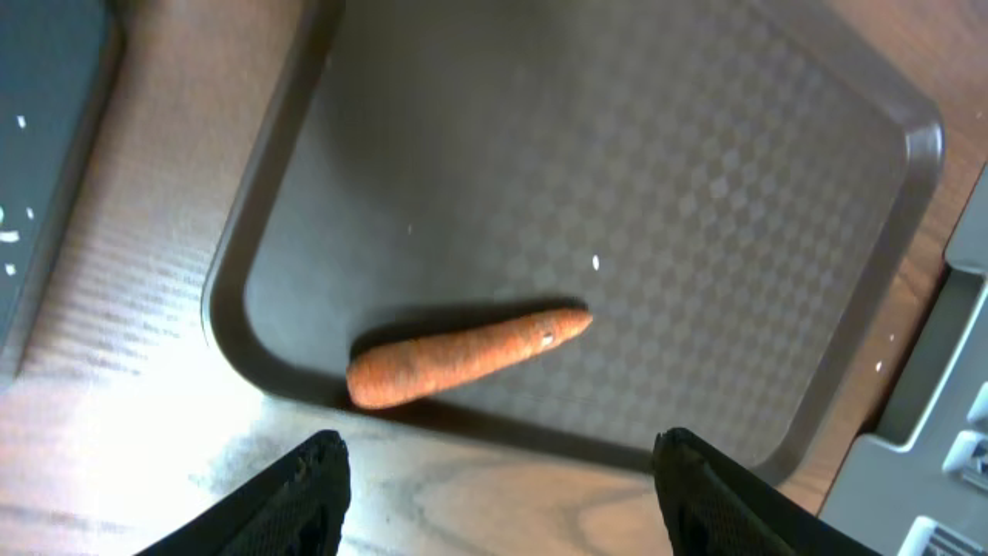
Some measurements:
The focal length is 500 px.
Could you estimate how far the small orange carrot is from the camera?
9.0 inches
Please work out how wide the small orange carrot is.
0.9 inches
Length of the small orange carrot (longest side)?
5.1 inches
